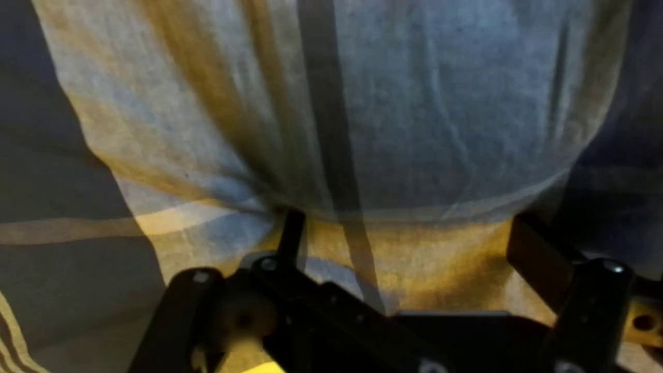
[request] Depth reading at the spot at pixel (564, 345)?
[reply] I'd say 7.4 centimeters.
[request] Say the depth of the spot at pixel (52, 177).
[reply] Looks like 13.6 centimeters.
[request] distance camera the spot at pixel (329, 99)
[reply] Roughly 12.0 centimeters.
[request] How far off is the spot at pixel (397, 63) from whoever took this picture?
[reply] About 11.5 centimeters.
[request] Which is nearer to the camera, would you say: the spot at pixel (172, 107) or the spot at pixel (70, 310)?
[reply] The spot at pixel (172, 107), by the look of it.
[request] what is distance between the spot at pixel (161, 278) and the spot at pixel (70, 310)
[reply] Estimated: 4.5 centimeters.
[request] how far away is the spot at pixel (564, 345) from the spot at pixel (172, 107)
[reply] Around 12.5 centimeters.
